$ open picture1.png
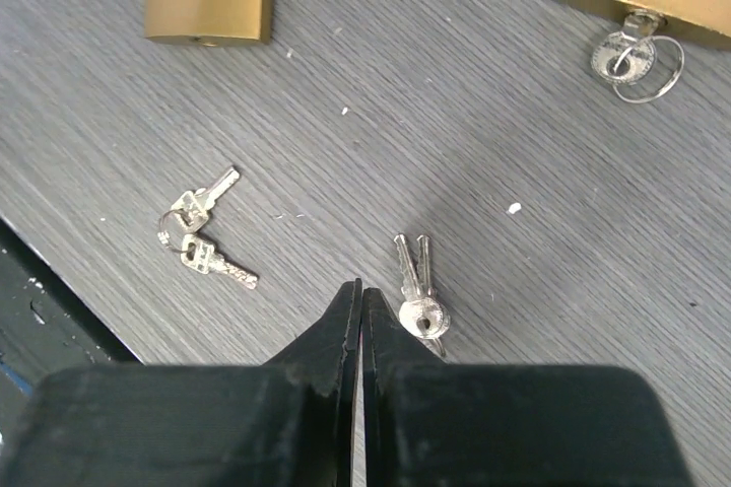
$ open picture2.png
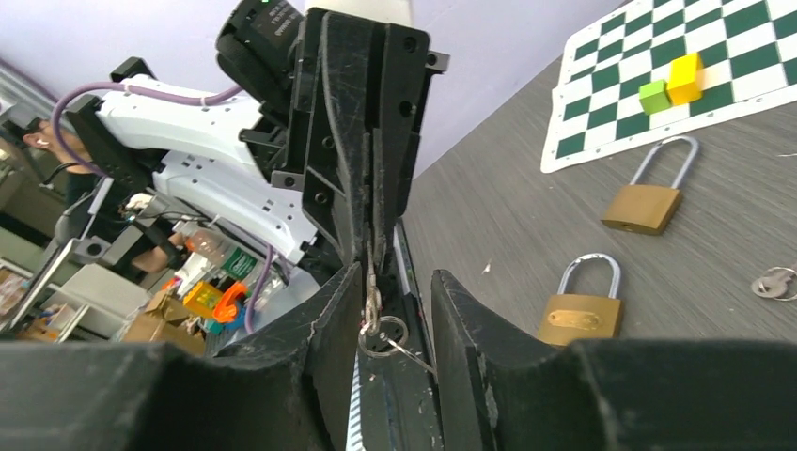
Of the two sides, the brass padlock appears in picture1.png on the left.
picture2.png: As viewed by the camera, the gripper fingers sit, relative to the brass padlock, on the left.
